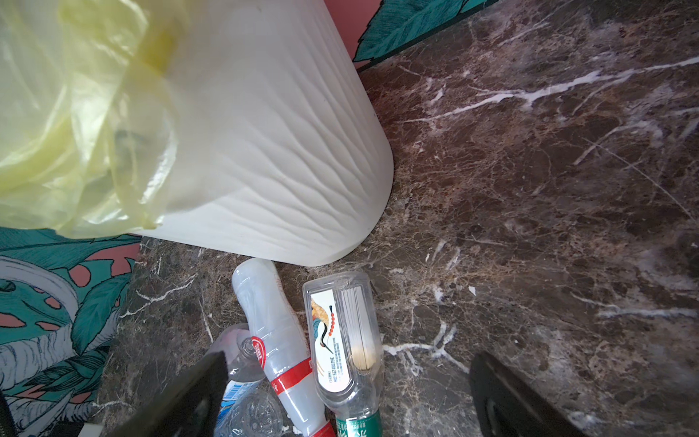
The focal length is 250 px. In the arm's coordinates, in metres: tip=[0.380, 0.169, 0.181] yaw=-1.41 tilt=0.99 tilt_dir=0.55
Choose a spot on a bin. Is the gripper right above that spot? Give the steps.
Bin: at (284, 151)
Spot straight below the gripper: (438, 352)
Gap right in the image ≈ -0.044 m
Gap up in the image ≈ 0.110 m
Image right, in the arm's axes = (cos(yaw), sin(yaw)) = (cos(-1.41), sin(-1.41)) = (0.160, -0.987)
Image up, in the arm's axes = (-sin(yaw), cos(yaw)) = (0.987, 0.160)
Move = gap right × image right + gap up × image up = -0.044 × (0.160, -0.987) + 0.110 × (0.987, 0.160) = (0.102, 0.061) m
Goal = tip + move = (0.380, 0.169) + (0.102, 0.061) = (0.482, 0.230) m
Distance to move = √(0.102² + 0.061²) = 0.119 m
Lined up (within 0.02 m)? 0.119 ≥ 0.02, so no
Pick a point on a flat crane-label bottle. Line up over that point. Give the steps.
Flat crane-label bottle: at (344, 333)
Spot straight below the gripper: (438, 352)
Gap right in the image ≈ -0.063 m
Gap up in the image ≈ 0.013 m
Image right, in the arm's axes = (cos(yaw), sin(yaw)) = (cos(-1.41), sin(-1.41)) = (0.160, -0.987)
Image up, in the arm's axes = (-sin(yaw), cos(yaw)) = (0.987, 0.160)
Move = gap right × image right + gap up × image up = -0.063 × (0.160, -0.987) + 0.013 × (0.987, 0.160) = (0.003, 0.064) m
Goal = tip + move = (0.380, 0.169) + (0.003, 0.064) = (0.383, 0.233) m
Distance to move = √(0.003² + 0.064²) = 0.064 m
Lined up before the move (within 0.02 m)? 0.064 ≥ 0.02, so no
